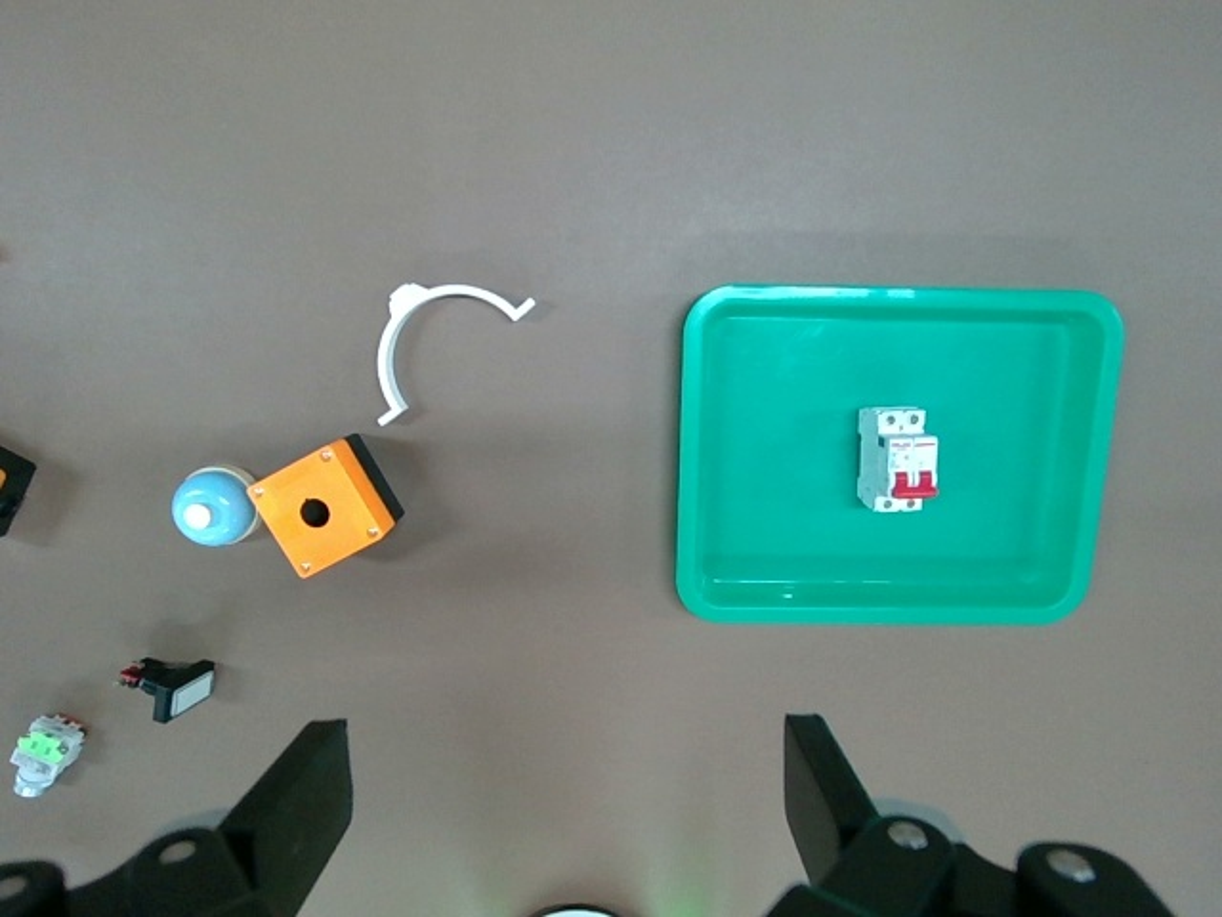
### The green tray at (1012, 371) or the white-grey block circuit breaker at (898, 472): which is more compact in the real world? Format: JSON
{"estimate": "white-grey block circuit breaker"}

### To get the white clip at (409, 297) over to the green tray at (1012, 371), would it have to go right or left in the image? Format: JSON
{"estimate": "right"}

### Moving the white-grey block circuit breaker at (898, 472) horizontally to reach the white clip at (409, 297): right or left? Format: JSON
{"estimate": "left"}

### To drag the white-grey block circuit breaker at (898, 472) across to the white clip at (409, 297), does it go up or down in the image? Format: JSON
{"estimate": "up"}

